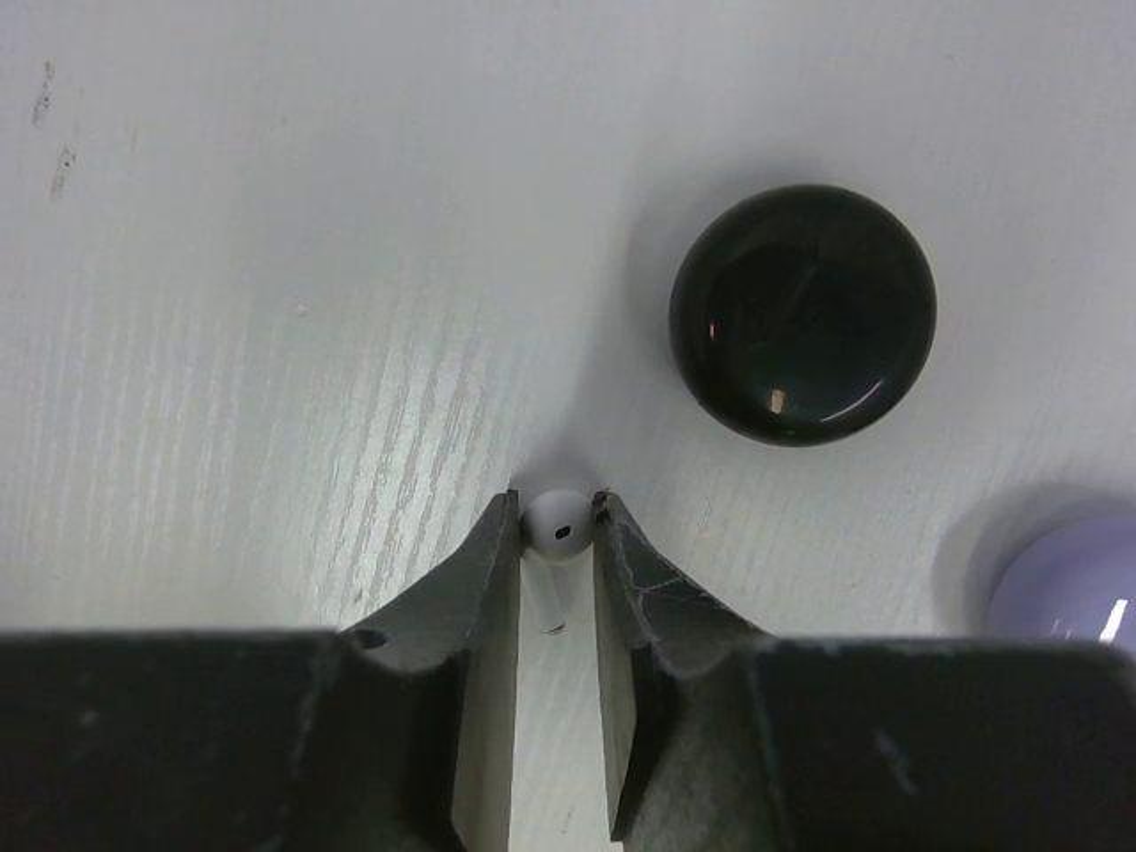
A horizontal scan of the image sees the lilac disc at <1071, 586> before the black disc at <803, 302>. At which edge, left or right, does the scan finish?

Left

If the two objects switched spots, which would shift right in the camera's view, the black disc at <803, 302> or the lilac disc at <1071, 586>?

The black disc

